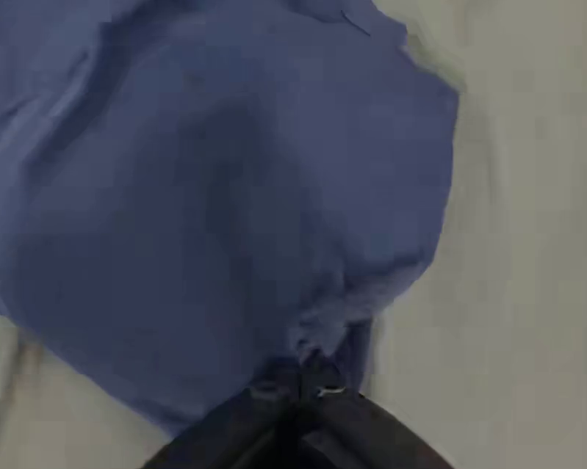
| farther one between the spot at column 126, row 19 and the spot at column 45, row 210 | the spot at column 126, row 19 |
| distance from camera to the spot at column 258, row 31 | 17 cm |
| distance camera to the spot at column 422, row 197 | 14 cm |
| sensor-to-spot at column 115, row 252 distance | 14 cm |
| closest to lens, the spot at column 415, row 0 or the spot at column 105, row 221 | the spot at column 105, row 221 |
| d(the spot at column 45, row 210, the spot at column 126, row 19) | 10 cm |
